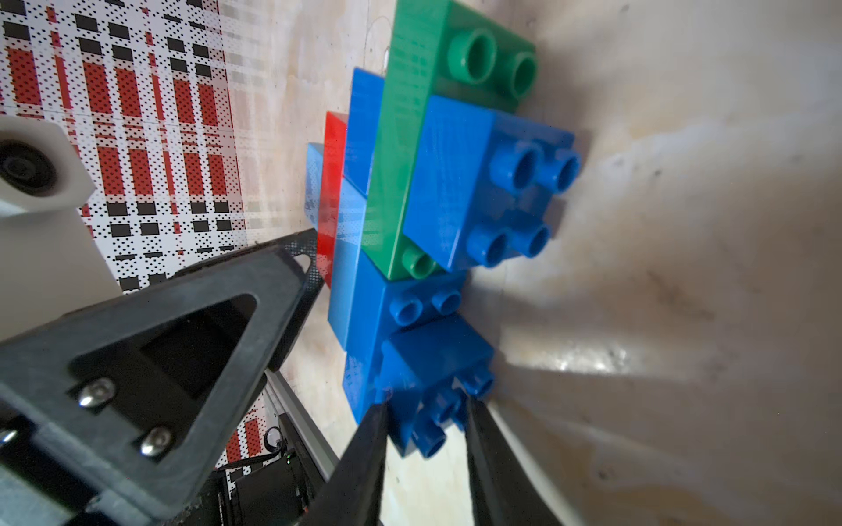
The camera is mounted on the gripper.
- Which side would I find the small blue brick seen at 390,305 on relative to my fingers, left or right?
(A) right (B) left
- B
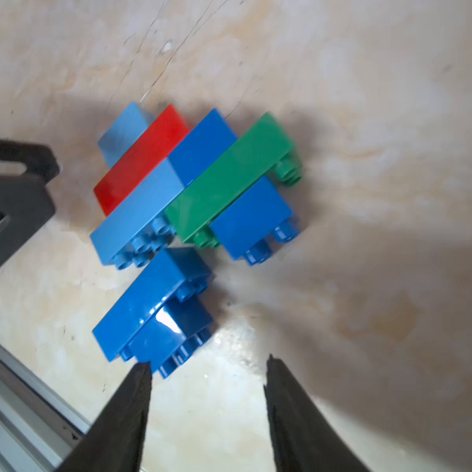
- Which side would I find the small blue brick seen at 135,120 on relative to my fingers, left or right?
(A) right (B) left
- B
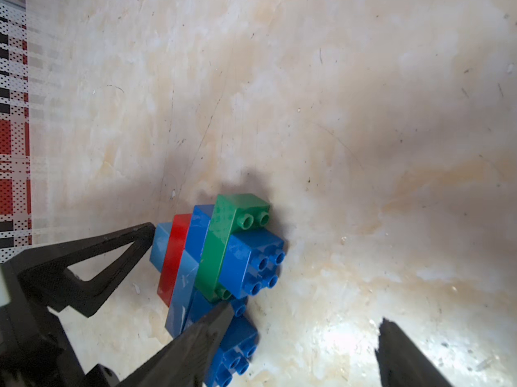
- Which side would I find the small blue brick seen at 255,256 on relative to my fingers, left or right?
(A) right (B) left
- B
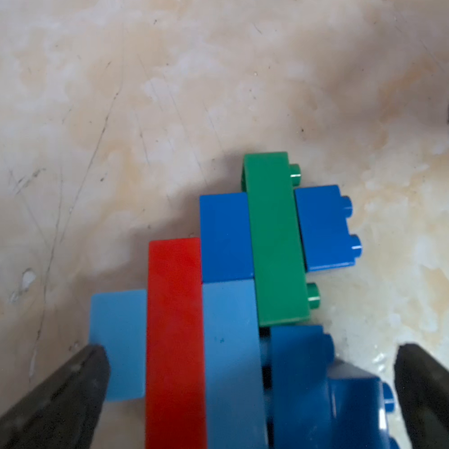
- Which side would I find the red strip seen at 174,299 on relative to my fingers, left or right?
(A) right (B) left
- B
